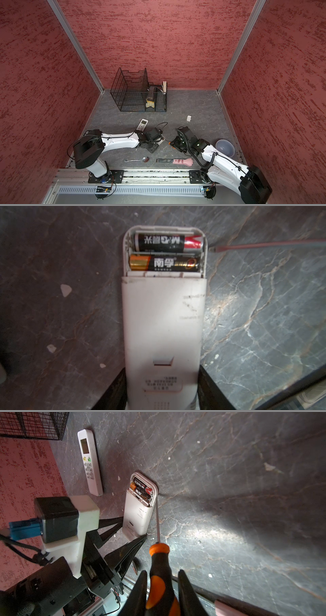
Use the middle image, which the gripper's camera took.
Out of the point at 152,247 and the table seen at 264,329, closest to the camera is the point at 152,247.
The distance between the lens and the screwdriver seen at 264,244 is 8.0 cm.
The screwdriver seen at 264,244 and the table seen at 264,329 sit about 5.9 cm from each other.
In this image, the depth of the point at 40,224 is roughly 7.9 cm.
